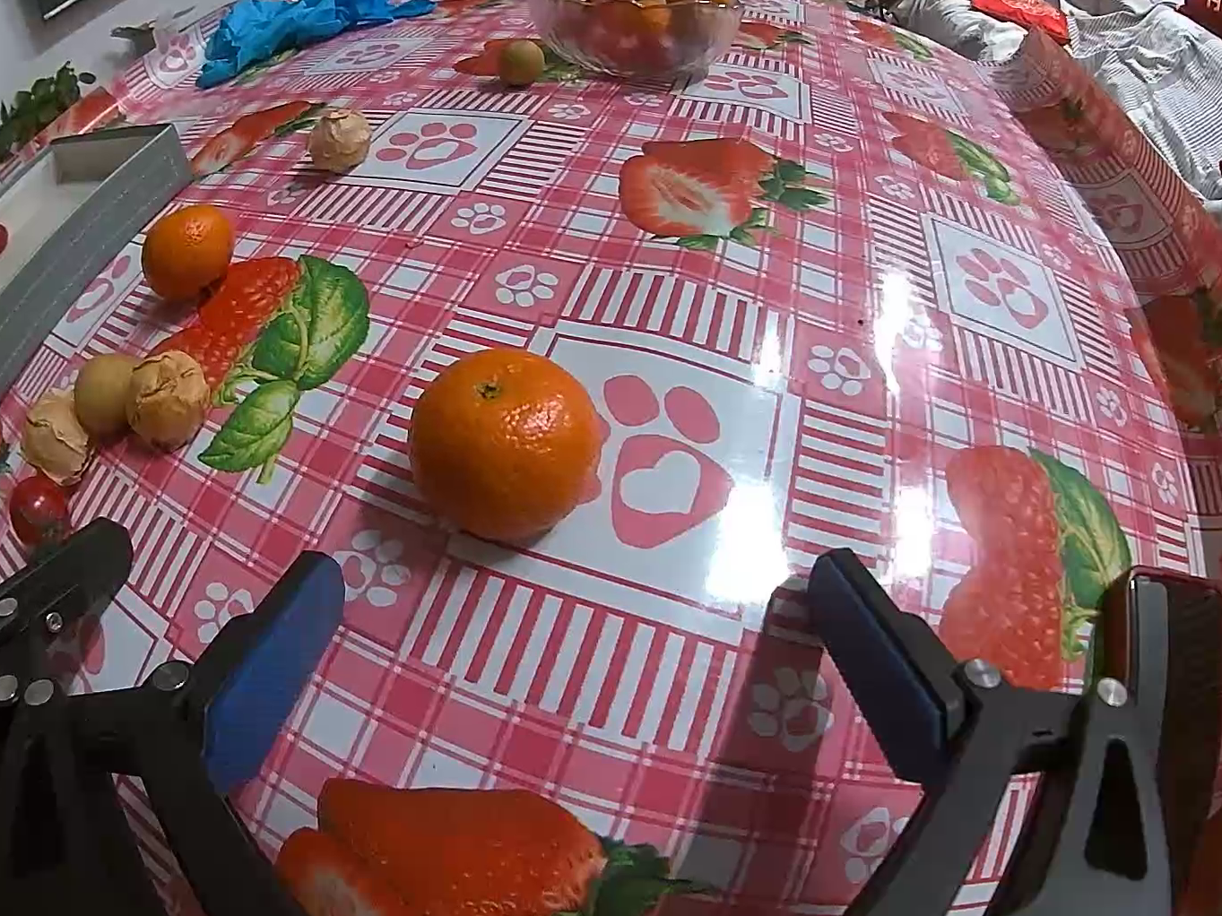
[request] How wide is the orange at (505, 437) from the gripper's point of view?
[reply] about 36 mm
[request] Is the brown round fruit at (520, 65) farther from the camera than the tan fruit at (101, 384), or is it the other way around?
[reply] the brown round fruit
